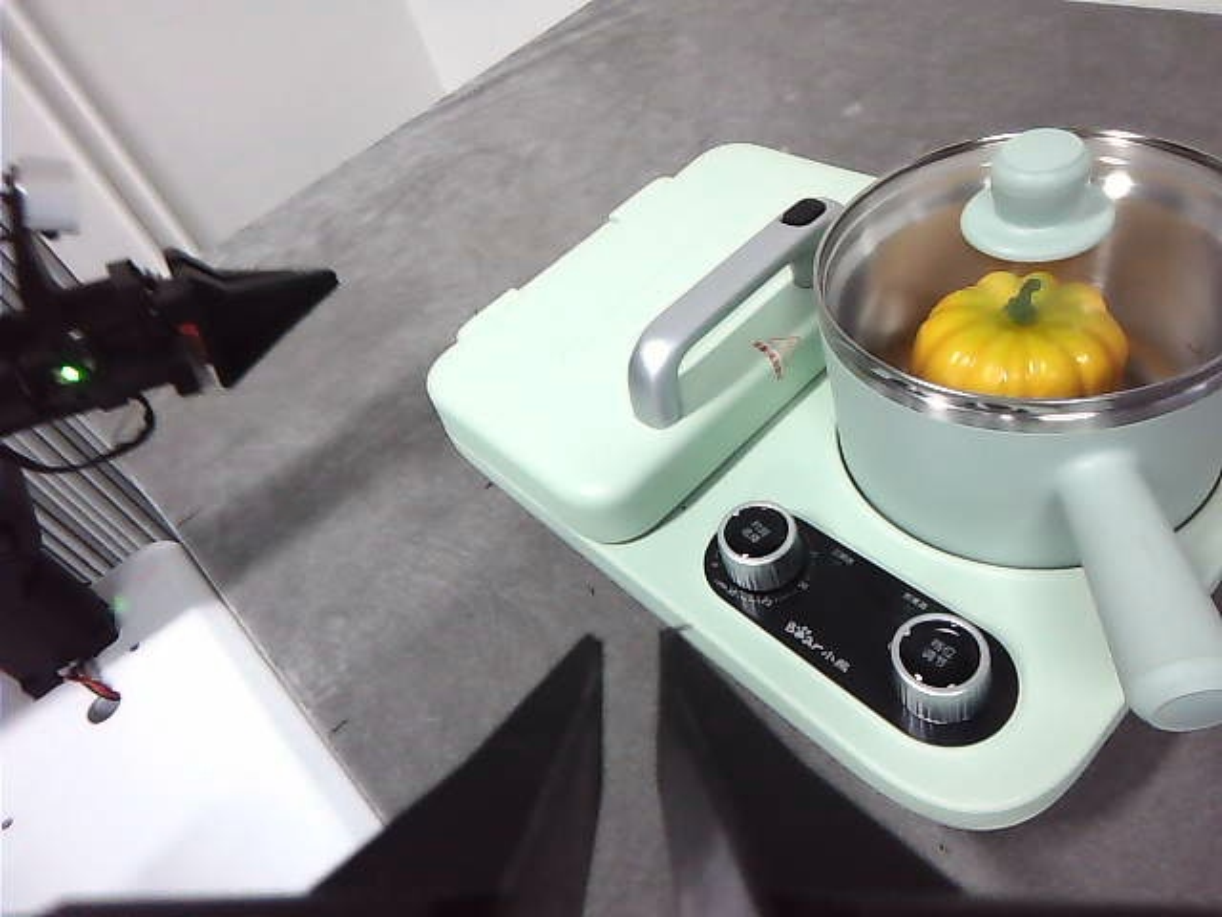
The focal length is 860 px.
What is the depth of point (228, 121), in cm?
143.0
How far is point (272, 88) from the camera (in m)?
1.44
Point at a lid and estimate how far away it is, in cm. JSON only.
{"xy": [1142, 190], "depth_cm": 32.7}
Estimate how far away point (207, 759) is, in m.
0.44
